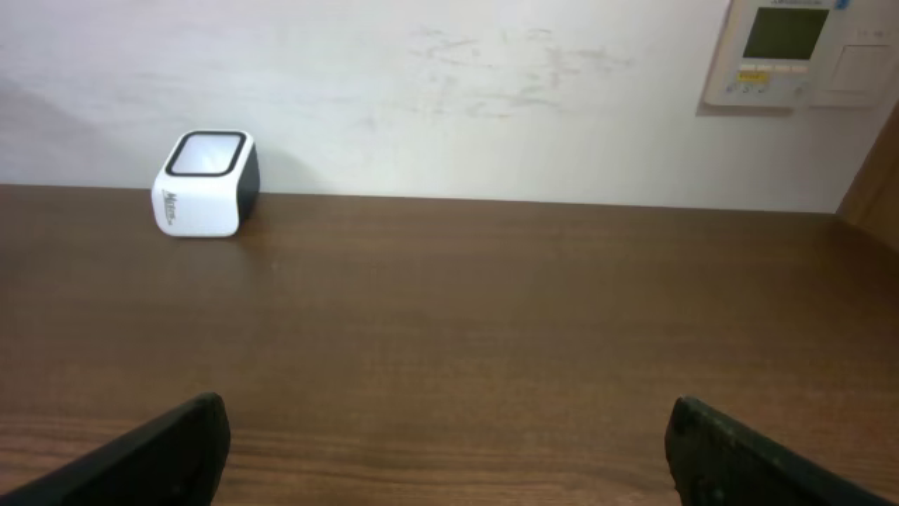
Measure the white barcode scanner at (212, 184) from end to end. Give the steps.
True span ≈ 11.6 cm
Edges: (155, 184), (259, 184)
Span in pixels = 259 − 155 = 104 px
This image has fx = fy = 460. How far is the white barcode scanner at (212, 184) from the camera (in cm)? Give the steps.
Depth = focal length × true span ÷ span in pixels = 460 × 11.6 ÷ 104 = 51.3 cm
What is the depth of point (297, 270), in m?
0.458
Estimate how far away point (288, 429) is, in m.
0.292
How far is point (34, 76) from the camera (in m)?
0.559
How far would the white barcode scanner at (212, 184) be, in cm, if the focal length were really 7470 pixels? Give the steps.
Depth = focal length × true span ÷ span in pixels = 7470 × 11.6 ÷ 104 = 833.2 cm
